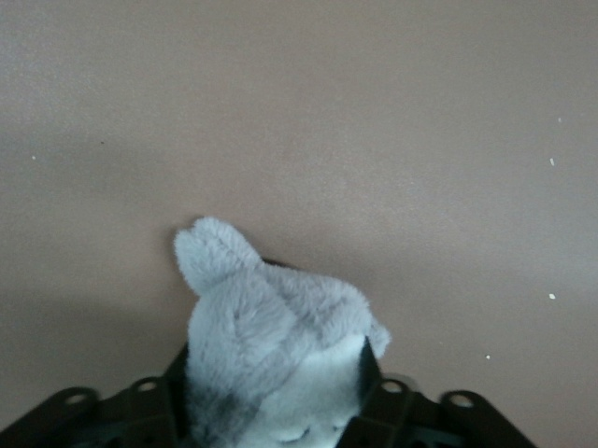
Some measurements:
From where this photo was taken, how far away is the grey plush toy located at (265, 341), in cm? 12.7
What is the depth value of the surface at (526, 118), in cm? 20.0
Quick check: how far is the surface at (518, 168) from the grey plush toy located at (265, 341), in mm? 171
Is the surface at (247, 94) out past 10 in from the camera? nope
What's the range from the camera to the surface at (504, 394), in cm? 22.5
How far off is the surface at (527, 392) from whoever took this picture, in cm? 23.0
